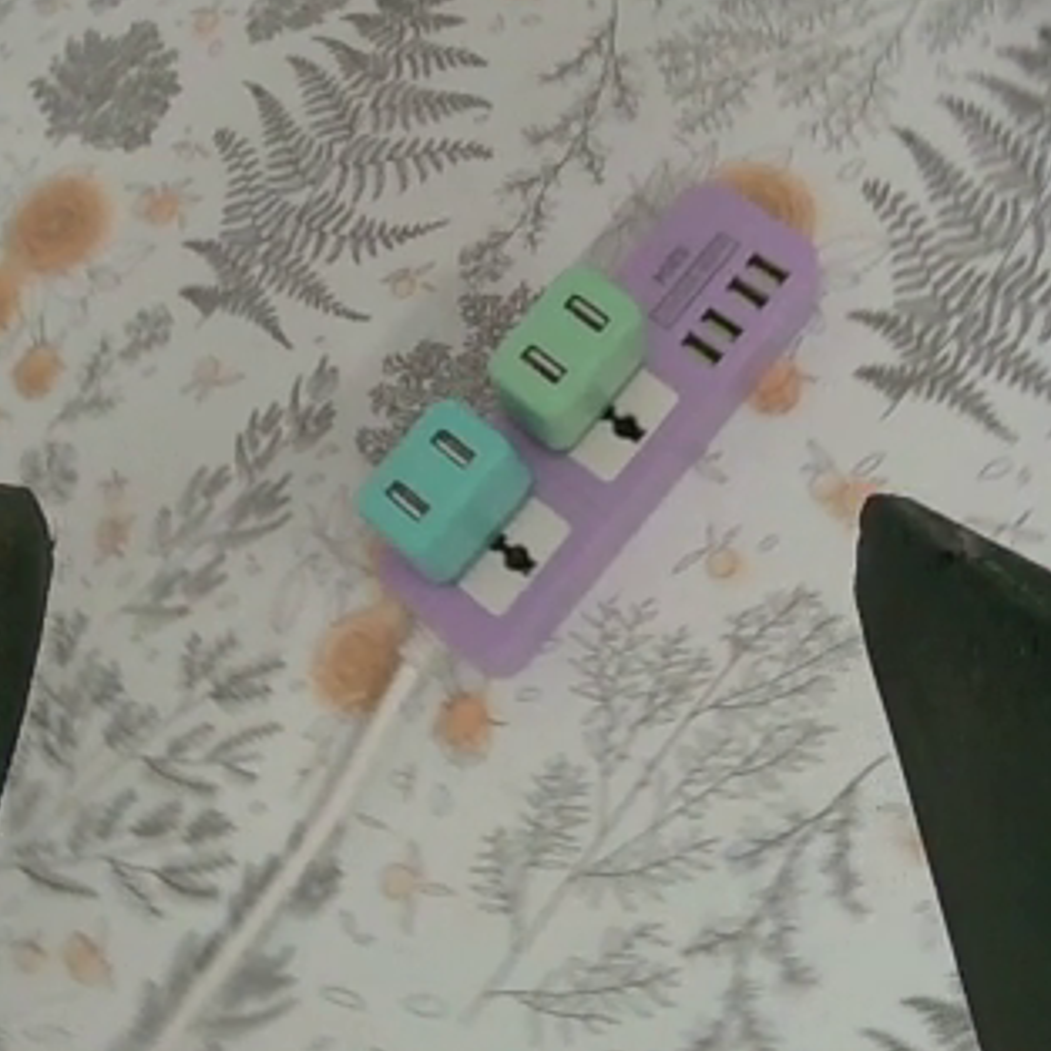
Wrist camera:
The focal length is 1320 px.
If a cursor that belongs on the teal plug at [448, 488] sat on the purple power strip instead, which way would it be off, left or right?
Right.

Which sideways nudge to the teal plug at [448, 488] is the risky one with the purple power strip nearby, left or right from the camera's view?
Right.

